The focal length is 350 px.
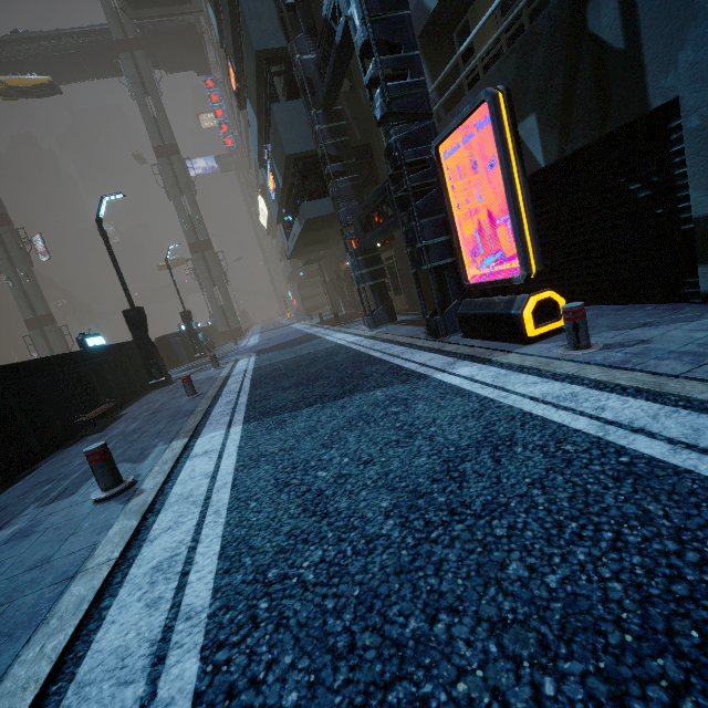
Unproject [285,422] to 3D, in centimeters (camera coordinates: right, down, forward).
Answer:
(-95, 95, 494)

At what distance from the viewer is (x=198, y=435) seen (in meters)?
5.66

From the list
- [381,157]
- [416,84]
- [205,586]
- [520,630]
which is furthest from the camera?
[381,157]

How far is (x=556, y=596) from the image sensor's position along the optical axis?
152 centimetres

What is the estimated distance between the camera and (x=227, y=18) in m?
13.4

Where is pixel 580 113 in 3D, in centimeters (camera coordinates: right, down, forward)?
(334, -356, 523)

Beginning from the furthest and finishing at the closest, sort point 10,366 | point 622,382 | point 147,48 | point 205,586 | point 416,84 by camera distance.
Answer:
point 147,48, point 10,366, point 416,84, point 622,382, point 205,586

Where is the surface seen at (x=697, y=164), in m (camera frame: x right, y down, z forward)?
(4.03, -2.23, 4.15)

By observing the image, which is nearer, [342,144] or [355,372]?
[355,372]

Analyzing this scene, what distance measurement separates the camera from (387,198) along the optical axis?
26.3 feet

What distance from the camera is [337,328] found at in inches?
621

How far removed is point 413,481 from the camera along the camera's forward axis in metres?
2.66

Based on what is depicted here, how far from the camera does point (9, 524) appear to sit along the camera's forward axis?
13.7ft

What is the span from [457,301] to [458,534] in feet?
18.2

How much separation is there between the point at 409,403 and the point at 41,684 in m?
3.52

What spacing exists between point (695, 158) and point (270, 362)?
10.2 m

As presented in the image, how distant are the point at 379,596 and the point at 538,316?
14.4ft

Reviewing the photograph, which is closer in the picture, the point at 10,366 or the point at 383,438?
the point at 383,438

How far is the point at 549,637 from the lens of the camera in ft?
4.53

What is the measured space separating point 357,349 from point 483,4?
775 cm

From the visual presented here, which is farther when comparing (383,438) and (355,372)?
(355,372)

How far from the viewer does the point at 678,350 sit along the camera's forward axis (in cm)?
344

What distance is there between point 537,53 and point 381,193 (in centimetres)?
360
